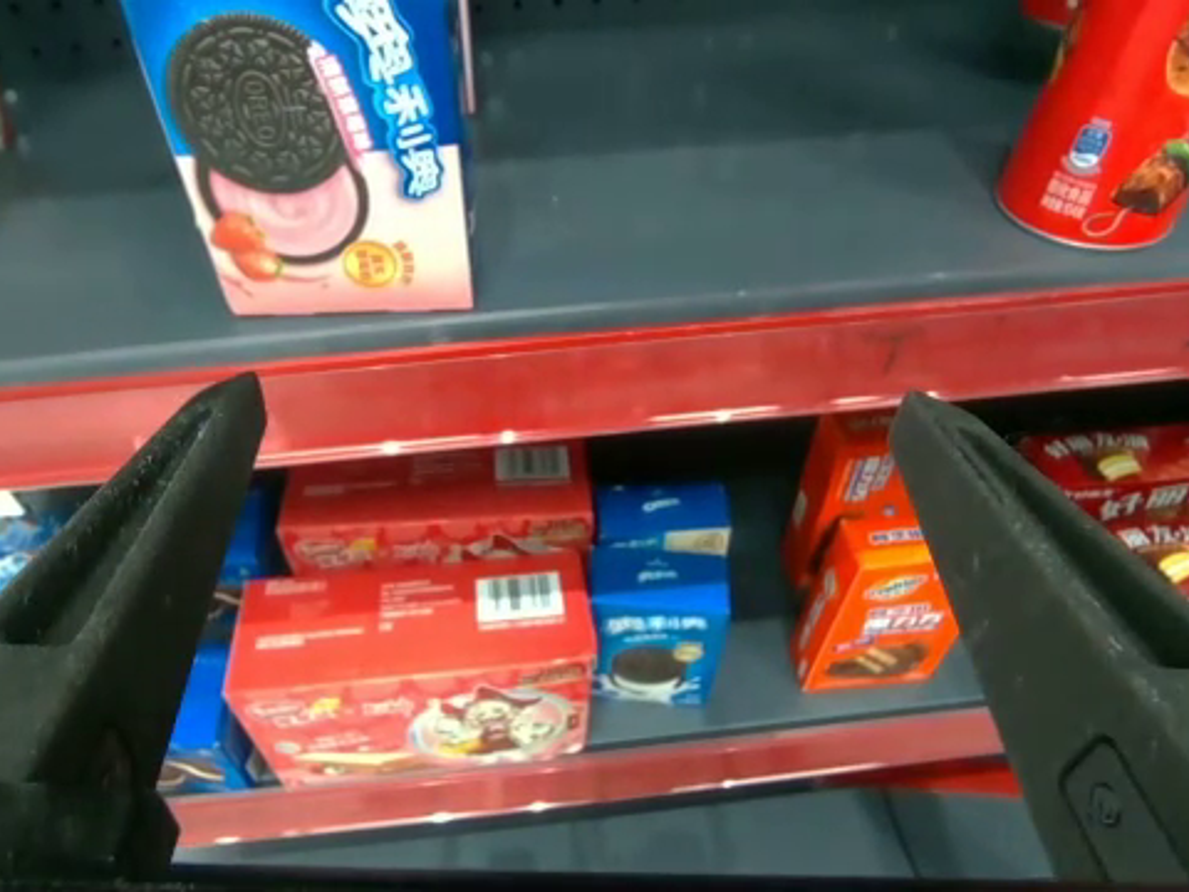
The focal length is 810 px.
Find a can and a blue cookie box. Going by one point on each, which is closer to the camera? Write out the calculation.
Can: at (1165, 60), depth ≈ 29.1 cm
Blue cookie box: at (665, 519), depth ≈ 60.8 cm
Compare the depths: 29.1 < 60.8
Closer to the camera: can
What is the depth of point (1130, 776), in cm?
7.5
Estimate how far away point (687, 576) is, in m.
0.604
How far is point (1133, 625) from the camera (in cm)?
8.4
